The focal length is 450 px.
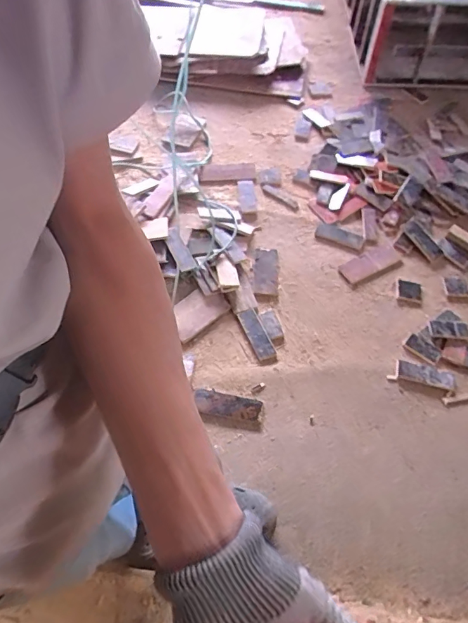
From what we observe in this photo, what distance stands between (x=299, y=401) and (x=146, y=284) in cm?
116.2

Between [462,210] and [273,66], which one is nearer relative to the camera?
[462,210]

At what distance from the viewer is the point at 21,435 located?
31.0cm

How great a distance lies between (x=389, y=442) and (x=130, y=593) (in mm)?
969

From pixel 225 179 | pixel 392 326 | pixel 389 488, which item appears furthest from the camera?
pixel 225 179

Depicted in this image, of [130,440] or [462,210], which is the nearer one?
[130,440]

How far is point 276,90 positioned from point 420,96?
2.024ft

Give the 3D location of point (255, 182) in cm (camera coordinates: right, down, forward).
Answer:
(8.7, -53.4, 184.3)

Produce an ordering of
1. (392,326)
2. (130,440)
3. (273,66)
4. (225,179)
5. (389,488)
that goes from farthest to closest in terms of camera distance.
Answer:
1. (273,66)
2. (225,179)
3. (392,326)
4. (389,488)
5. (130,440)

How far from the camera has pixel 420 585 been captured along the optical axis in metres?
1.144

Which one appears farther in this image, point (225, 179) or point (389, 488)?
point (225, 179)

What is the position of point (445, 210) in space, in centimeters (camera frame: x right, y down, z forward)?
(79.5, -38.2, 168.4)

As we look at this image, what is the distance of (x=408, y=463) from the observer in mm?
1314

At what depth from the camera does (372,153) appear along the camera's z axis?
180.6 centimetres

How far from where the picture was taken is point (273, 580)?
0.934 feet

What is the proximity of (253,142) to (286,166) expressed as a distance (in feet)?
0.670

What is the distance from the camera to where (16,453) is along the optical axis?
0.311 metres

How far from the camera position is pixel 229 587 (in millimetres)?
278

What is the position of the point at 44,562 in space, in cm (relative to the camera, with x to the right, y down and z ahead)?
(-14.5, 19.3, 34.5)

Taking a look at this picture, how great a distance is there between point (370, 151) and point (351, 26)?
805 millimetres

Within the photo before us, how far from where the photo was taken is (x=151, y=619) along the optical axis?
1.869 ft

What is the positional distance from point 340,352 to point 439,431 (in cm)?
37.4

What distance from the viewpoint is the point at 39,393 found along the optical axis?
0.320 metres
